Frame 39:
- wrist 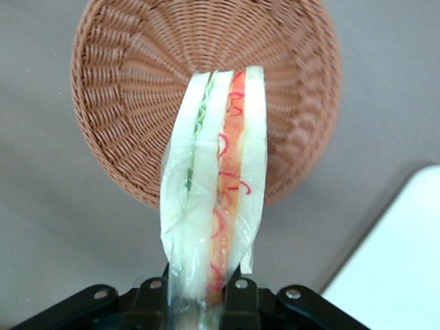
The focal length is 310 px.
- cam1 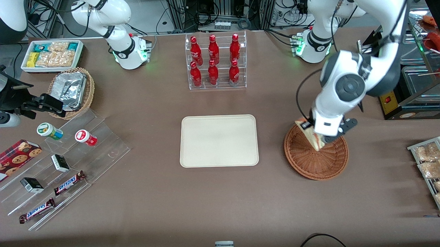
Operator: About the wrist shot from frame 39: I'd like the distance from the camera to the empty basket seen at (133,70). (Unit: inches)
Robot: Around 14.9 in
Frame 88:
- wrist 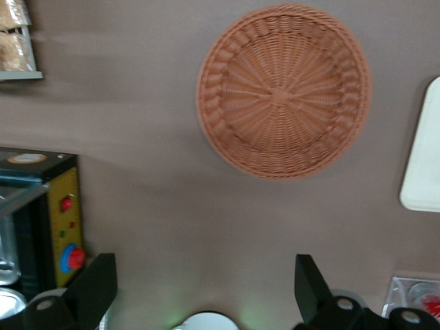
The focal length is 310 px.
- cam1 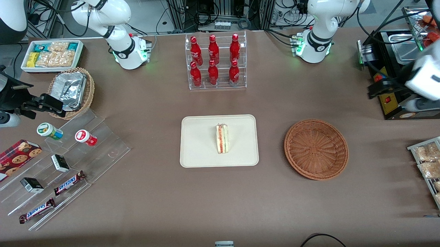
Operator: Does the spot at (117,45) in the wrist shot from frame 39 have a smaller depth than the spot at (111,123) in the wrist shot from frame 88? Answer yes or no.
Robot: Yes
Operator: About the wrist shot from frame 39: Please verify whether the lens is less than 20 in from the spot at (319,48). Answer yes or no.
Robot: Yes
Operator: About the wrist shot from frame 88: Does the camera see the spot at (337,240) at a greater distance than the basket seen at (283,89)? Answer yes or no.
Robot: Yes
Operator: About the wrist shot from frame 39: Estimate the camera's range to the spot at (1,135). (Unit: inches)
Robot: Around 17.4 in
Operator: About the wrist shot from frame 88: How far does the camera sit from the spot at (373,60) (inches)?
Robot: Around 21.0 in
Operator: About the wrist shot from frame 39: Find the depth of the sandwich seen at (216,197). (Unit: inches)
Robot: Around 5.4 in
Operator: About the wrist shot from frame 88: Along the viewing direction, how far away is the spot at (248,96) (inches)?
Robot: Around 22.3 in
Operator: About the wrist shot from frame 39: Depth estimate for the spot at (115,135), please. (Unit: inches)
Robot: Around 15.0 in
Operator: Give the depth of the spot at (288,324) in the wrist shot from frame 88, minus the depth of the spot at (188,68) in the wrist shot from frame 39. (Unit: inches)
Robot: 14.2 in
